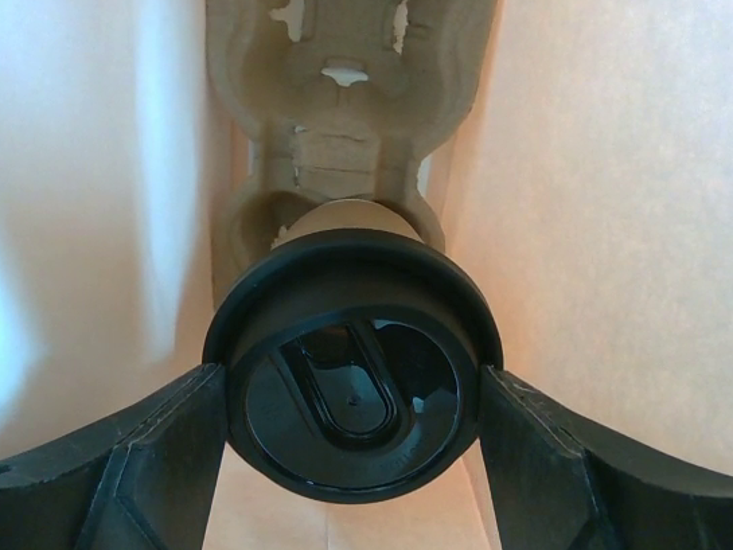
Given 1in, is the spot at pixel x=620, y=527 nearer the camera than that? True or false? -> False
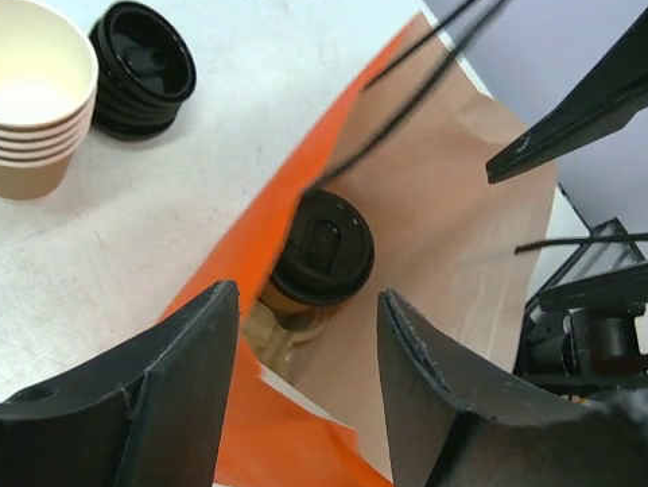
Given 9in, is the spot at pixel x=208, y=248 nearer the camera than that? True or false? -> False
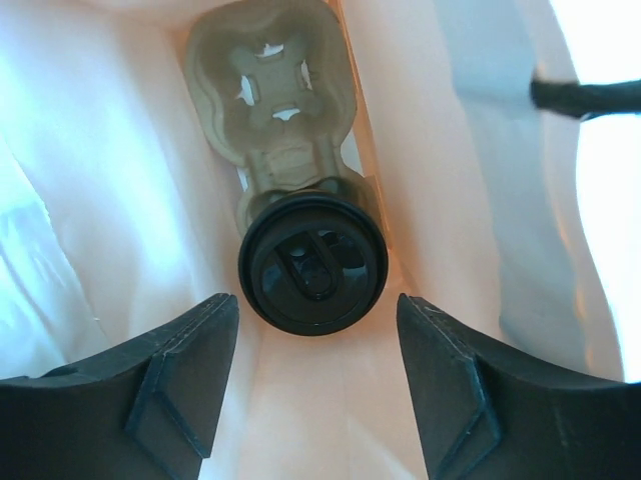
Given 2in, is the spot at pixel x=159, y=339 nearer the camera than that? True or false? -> False
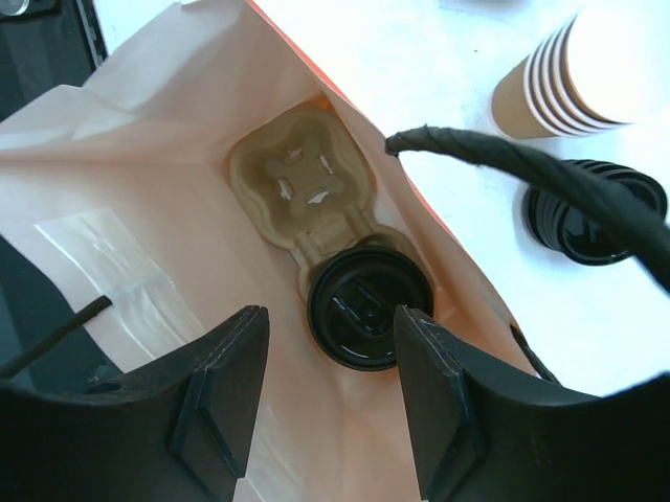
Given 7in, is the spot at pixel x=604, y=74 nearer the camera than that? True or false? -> False
